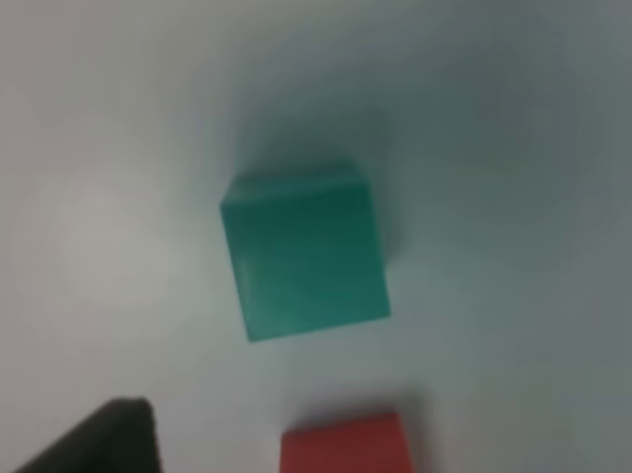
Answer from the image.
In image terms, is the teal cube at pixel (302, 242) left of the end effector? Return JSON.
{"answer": true}
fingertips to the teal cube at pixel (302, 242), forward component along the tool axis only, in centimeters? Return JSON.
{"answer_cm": 8.8}
